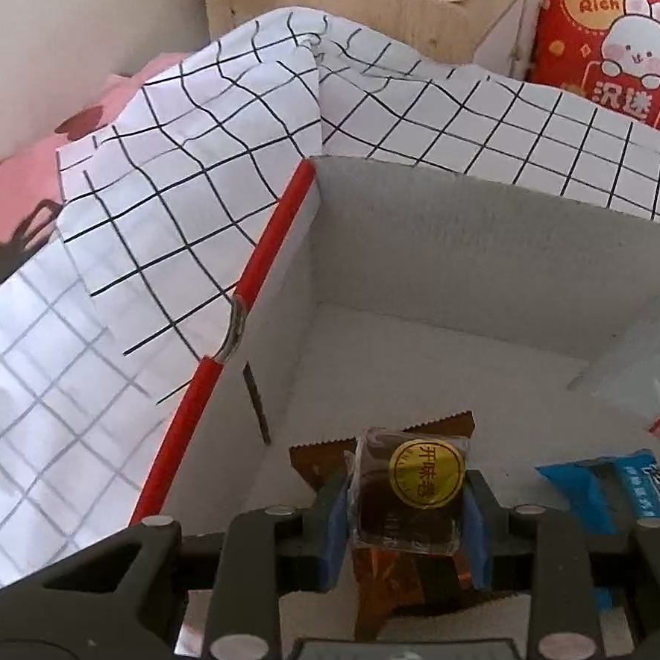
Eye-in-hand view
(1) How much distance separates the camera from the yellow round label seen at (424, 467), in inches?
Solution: ~5.5 in
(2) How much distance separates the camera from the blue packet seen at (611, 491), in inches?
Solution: ~9.6 in
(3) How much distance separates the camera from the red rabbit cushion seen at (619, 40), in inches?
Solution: ~31.3 in
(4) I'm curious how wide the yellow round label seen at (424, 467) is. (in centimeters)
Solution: ~1.9 cm
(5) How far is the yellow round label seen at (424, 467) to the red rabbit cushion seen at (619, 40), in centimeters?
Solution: ~93.7 cm
